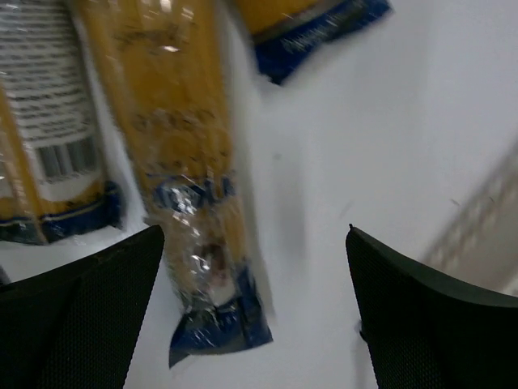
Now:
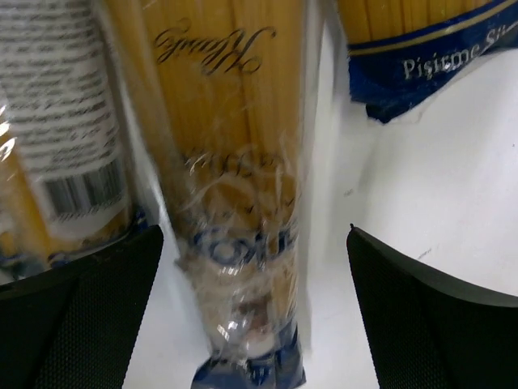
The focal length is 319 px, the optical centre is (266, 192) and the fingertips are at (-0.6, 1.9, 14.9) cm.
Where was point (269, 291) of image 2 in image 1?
[222, 234]
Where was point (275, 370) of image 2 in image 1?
[240, 320]
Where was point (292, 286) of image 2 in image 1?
[241, 231]
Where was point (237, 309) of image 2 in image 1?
[198, 253]
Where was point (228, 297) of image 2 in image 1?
[189, 242]
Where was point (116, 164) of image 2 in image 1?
[91, 141]
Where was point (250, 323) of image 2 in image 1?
[210, 268]
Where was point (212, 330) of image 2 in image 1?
[181, 282]
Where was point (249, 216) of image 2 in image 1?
[196, 164]
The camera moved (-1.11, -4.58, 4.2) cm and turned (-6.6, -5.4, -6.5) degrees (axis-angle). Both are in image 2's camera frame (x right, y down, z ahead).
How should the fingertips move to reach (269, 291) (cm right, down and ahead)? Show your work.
Match in image 1: (222, 234)
Lens distortion: small
Without the rotation = (222, 234) rotated by (6.6, 5.4, 6.5) degrees = (250, 193)
Disparity in y = 193 - 291 = -98 px
Pixels from centre = 193 - 192 = 1 px
Depth = (focal length * move down - pixels from centre * move ahead) / disparity = (319 * (-4.58) - 1 * 4.2) / (-98) = (-1461.02 - 4.2) / (-98) = -1465.22 / (-98) = 15.0 cm
Right of the camera = (x - centre x) * depth / focal length = (269 - 266) * 15.0 / 319 = 0.1 cm
Down from the camera = (y - centre y) * depth / focal length = (291 - 192) * 15.0 / 319 = 4.7 cm
Offset = (right, down, depth) - fingertips = (0.1, 4.7, 15.0) - (-0.6, 1.9, 14.9) = (0.7, 2.8, 0.1) cm
Between the fingers? maybe
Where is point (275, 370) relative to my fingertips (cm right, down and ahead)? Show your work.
Match in image 1: (240, 320)
Lens distortion: small
Without the rotation = (240, 320) rotated by (6.6, 5.4, 6.5) degrees = (259, 277)
Disparity in y = 277 - 370 = -93 px
Pixels from centre = 277 - 192 = 85 px
Depth = (focal length * move down - pixels from centre * move ahead) / disparity = (319 * (-4.58) - 85 * 4.2) / (-93) = (-1461.02 - 357) / (-93) = -1818.02 / (-93) = 19.5 cm
Right of the camera ≈ 0.6 cm
Down from the camera ≈ 11.0 cm
Offset = (right, down, depth) - fingertips = (0.6, 11.0, 19.5) - (-0.6, 1.9, 14.9) = (1.2, 9.1, 4.6) cm
Between the fingers? no
